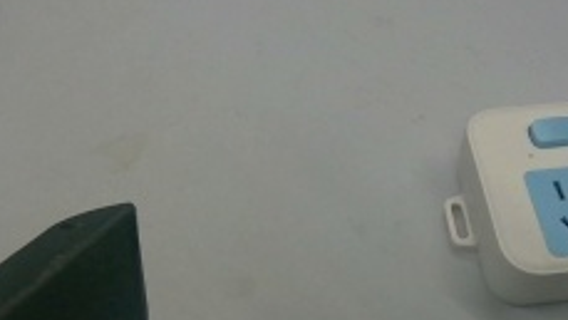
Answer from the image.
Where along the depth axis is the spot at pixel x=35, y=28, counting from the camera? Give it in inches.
Around 12.2 in.
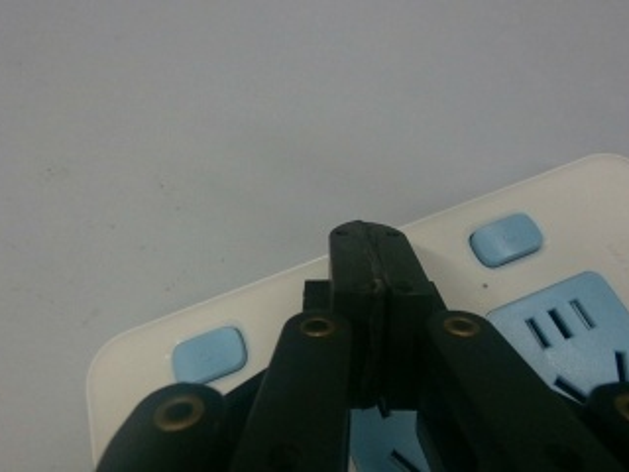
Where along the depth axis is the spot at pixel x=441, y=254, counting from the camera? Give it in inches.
Around 4.5 in.
